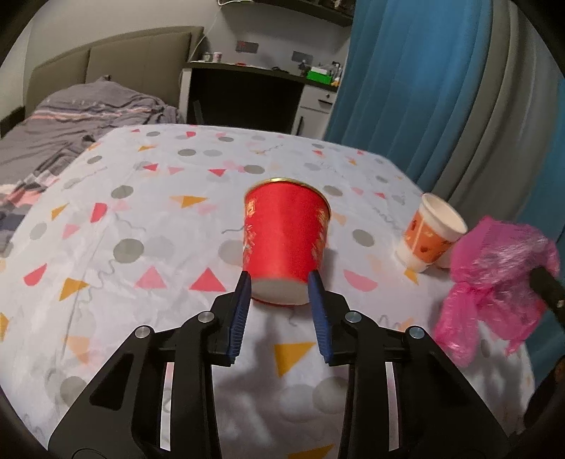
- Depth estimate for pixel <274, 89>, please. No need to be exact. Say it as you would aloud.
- one hundred seventeen centimetres
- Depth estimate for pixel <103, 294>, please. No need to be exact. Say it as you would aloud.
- twelve centimetres
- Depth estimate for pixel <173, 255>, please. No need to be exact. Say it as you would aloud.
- seventeen centimetres
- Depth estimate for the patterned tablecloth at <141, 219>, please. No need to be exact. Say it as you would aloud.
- twenty centimetres
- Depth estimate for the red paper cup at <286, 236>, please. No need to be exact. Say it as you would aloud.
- fourteen centimetres
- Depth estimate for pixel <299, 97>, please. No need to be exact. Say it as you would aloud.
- one hundred fourteen centimetres
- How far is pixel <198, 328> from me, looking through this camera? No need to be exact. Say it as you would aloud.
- seven centimetres
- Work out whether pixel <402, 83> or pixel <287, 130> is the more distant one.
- pixel <287, 130>
